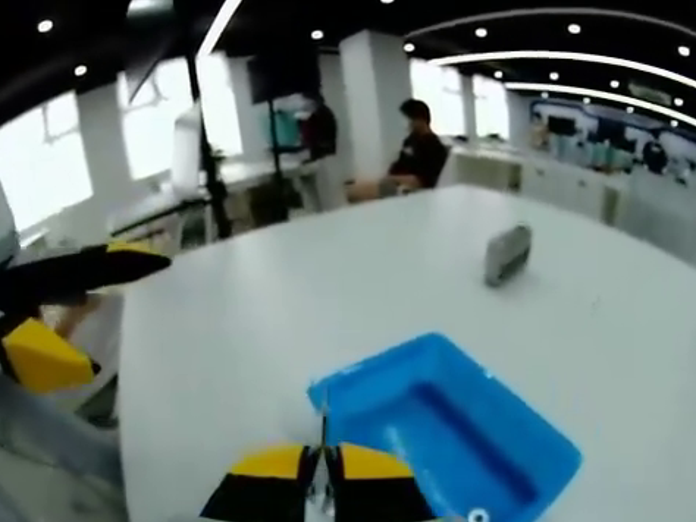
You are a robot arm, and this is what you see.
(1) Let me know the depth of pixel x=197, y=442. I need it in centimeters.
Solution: 21.1cm
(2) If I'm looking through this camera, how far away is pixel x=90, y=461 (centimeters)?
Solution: 15.3cm
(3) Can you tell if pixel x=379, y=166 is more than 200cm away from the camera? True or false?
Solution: True
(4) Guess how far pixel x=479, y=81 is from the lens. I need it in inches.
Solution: 198.8in
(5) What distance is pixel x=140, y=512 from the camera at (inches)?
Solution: 5.4in
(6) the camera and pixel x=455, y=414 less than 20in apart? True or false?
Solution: True
